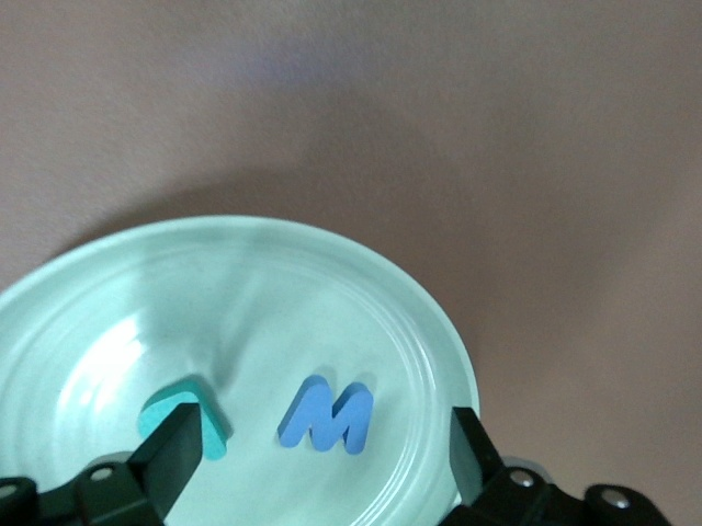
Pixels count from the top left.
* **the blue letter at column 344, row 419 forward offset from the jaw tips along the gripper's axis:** 1.6 centimetres
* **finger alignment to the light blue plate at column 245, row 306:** left 3.1 centimetres, up 4.8 centimetres
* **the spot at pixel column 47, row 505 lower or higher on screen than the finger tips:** lower
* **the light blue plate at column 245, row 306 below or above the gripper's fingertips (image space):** above
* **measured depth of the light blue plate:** 16.1 centimetres
